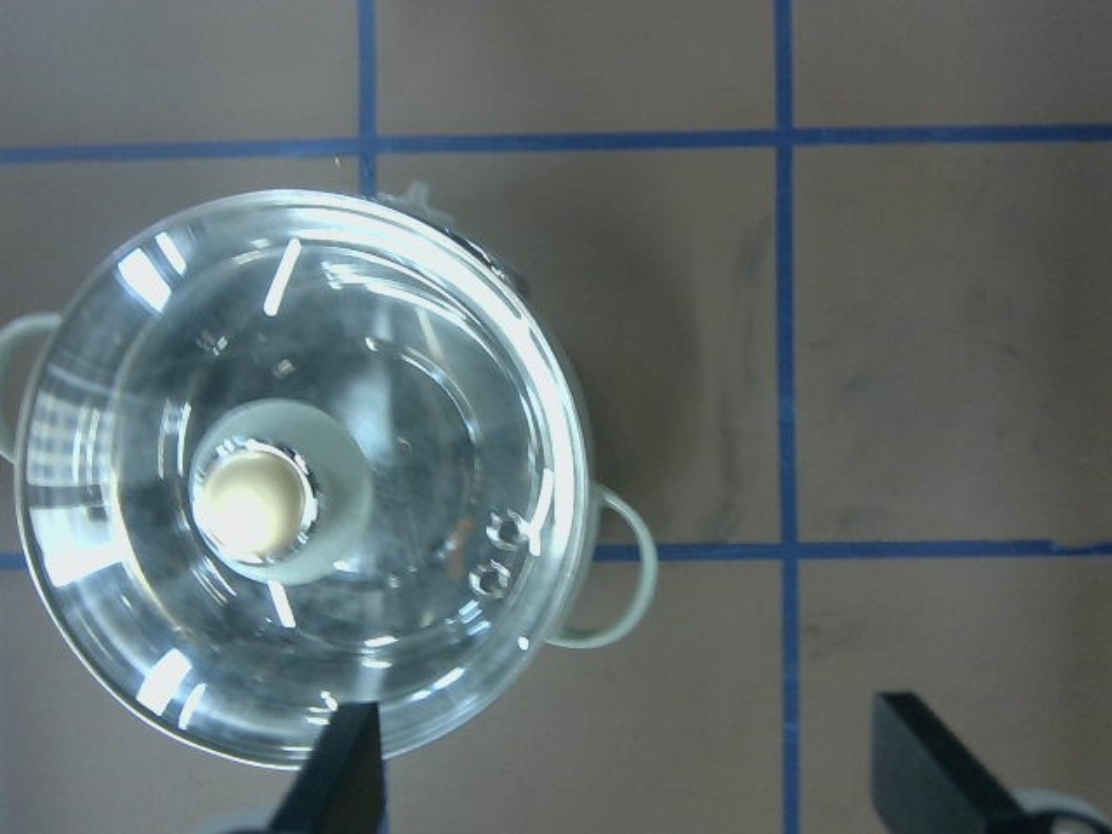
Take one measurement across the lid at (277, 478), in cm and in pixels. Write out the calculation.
Physical size: about 24.8 cm
Opposite edges: (19, 506), (584, 446)
Size in pixels = sqrt((584 - 19)^2 + (506 - 446)^2) = 568 px
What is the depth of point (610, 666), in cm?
47.8
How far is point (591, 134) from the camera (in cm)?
46.8
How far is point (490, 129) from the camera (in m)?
0.469
